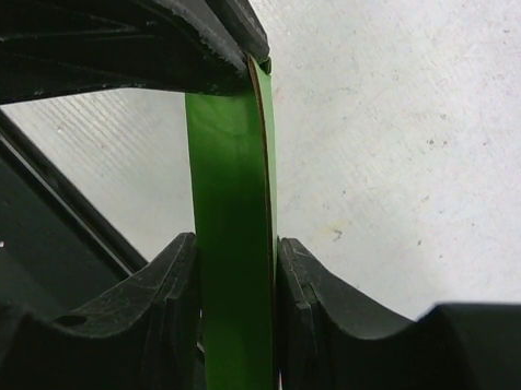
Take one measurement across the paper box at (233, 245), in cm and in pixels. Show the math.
Real size ~ 2.3 cm
Edges: (197, 247), (277, 243)
Apparent size = sqrt((277 - 197)**2 + (247 - 243)**2) = 80 px
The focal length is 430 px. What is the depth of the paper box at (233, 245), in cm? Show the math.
Depth = focal length * real size / apparent size = 430 * 2.3 / 80 = 12.4 cm
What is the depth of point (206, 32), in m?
0.076
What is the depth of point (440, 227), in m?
0.296
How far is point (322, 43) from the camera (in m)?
0.252
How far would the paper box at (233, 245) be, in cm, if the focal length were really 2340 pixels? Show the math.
Depth = focal length * real size / apparent size = 2340 * 2.3 / 80 = 67.3 cm
